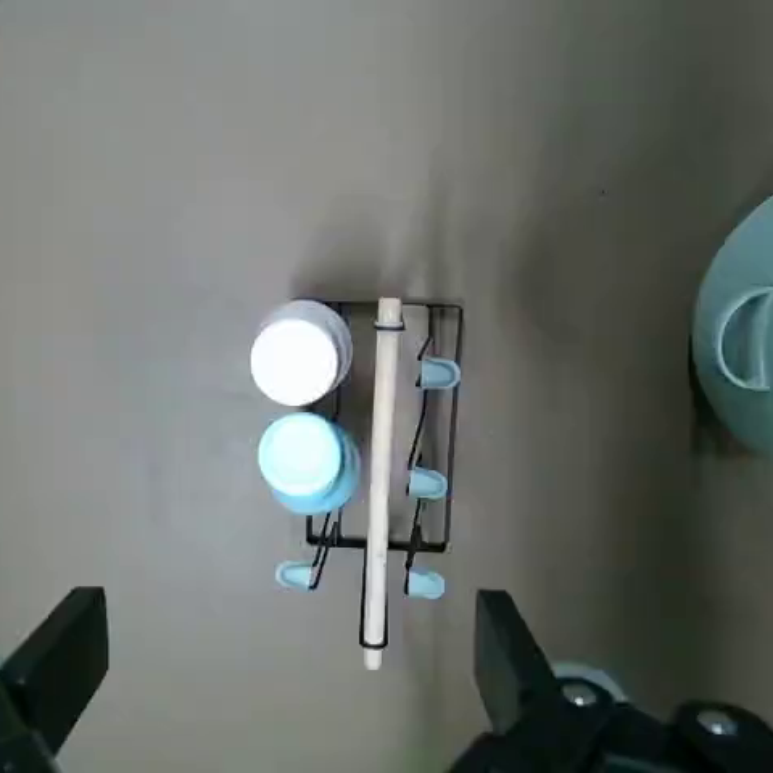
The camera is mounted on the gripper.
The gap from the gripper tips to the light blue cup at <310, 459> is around 10.4 inches.
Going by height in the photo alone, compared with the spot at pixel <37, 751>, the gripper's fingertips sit higher.
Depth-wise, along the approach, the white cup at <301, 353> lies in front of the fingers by 10.1 inches.
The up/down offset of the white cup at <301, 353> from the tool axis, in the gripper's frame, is 1.8 inches up.
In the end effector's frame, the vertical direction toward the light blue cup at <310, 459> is down.
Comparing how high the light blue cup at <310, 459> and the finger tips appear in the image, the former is higher.
